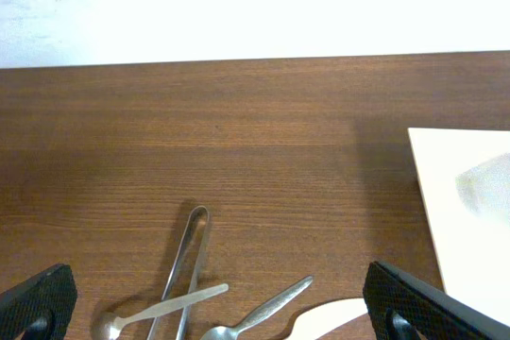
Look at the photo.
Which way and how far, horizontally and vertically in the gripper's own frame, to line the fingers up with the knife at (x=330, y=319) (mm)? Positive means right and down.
+100, +175
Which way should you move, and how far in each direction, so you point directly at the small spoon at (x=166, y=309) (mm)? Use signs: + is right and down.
-50, +164
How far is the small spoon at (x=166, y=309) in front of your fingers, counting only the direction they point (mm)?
125
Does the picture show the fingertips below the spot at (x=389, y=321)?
no
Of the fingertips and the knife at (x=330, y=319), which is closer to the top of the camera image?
the fingertips
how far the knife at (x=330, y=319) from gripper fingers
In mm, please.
236
